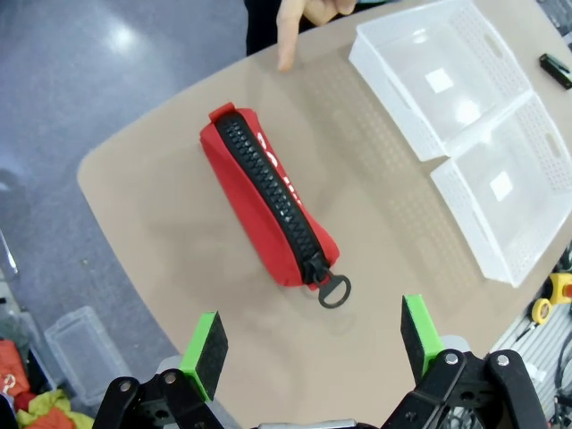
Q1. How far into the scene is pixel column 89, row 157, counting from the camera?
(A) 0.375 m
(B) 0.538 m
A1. (A)

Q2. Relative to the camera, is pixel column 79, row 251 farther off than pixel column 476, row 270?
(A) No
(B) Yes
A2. (B)

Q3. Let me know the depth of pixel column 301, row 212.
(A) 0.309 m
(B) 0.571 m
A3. (A)

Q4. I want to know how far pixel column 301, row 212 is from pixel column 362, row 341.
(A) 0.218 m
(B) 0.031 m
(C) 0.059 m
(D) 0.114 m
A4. (A)

